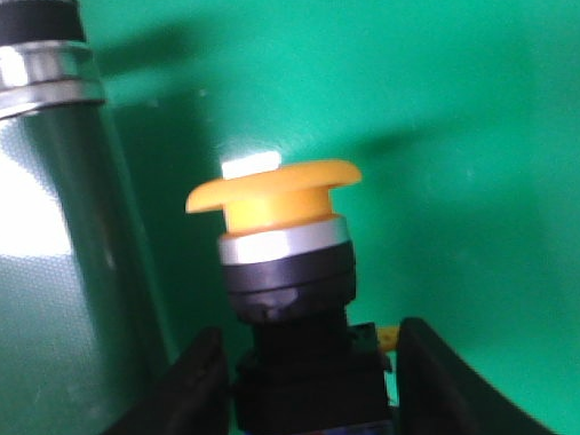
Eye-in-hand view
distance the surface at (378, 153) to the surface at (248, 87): 50 millimeters
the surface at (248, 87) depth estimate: 195 millimeters
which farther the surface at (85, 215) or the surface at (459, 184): the surface at (459, 184)
